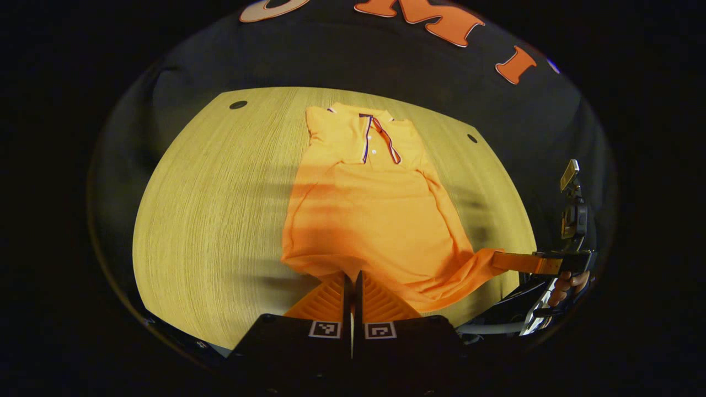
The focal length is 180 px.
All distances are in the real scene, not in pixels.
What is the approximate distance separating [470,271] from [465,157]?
1.358 ft

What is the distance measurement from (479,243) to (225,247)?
0.46 metres

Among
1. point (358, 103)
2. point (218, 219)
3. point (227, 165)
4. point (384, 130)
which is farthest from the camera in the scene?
point (358, 103)

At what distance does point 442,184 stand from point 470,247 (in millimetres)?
167

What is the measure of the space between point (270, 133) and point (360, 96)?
37.4 centimetres

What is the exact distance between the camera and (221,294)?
0.16 meters

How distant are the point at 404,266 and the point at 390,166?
21.8cm

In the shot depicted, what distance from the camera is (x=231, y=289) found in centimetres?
16.9

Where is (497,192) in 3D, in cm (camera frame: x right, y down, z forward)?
(44.6, -3.3, 41.0)

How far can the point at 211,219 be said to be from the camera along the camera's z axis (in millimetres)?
211

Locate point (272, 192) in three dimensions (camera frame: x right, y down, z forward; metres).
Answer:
(-0.127, -0.017, 0.261)

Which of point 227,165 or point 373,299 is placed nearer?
point 373,299

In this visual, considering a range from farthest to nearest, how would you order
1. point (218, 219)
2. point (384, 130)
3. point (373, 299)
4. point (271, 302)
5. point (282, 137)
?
1. point (384, 130)
2. point (282, 137)
3. point (218, 219)
4. point (271, 302)
5. point (373, 299)

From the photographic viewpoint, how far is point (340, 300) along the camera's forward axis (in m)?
0.10

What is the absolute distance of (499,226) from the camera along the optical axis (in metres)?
0.33

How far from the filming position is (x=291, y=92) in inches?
18.05

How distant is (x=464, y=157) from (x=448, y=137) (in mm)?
108

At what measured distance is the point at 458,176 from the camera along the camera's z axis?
0.39m

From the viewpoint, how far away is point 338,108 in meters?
0.42

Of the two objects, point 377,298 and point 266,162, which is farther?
point 266,162

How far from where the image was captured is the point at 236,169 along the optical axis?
26.8 cm

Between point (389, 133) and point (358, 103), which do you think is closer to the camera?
point (389, 133)

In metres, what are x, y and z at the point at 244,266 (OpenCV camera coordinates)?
(-0.147, 0.098, 0.192)
